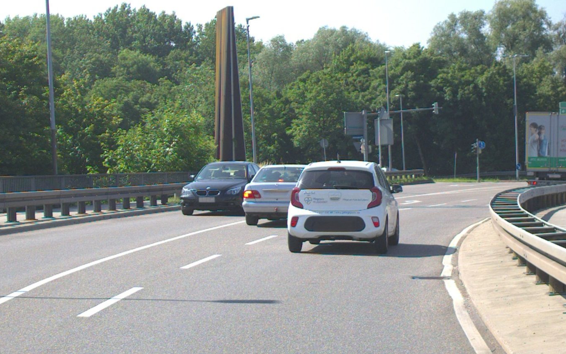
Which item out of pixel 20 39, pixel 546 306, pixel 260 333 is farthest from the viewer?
pixel 20 39

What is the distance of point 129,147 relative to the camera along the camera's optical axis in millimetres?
57367

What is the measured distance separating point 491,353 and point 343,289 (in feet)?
18.4

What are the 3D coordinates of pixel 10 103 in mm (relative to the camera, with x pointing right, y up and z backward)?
(-8294, 2227, -43362)

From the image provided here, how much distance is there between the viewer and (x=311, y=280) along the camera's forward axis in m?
18.1

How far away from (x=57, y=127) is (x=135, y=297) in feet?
104

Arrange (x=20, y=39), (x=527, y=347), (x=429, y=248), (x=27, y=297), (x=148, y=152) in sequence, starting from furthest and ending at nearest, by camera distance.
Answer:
1. (x=148, y=152)
2. (x=20, y=39)
3. (x=429, y=248)
4. (x=27, y=297)
5. (x=527, y=347)

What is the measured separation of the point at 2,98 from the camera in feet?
140

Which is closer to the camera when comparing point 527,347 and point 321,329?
point 527,347

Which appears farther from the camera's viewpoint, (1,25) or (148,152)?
(148,152)

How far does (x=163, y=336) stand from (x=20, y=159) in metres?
32.0

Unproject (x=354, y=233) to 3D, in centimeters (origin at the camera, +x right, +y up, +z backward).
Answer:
(110, -87, -2221)

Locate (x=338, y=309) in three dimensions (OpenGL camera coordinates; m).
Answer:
(0.57, -1.36, -14.82)

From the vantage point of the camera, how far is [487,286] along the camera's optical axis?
54.8 ft

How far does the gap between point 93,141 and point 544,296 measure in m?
43.5

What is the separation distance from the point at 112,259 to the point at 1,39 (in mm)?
27525

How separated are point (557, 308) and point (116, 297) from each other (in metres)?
4.96

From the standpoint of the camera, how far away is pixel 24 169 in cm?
4584

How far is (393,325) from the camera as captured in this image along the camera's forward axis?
44.3 ft

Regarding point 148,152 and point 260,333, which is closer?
point 260,333

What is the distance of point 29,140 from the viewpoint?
4387cm

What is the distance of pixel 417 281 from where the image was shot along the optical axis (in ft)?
59.8

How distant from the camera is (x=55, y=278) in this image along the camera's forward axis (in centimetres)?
1824
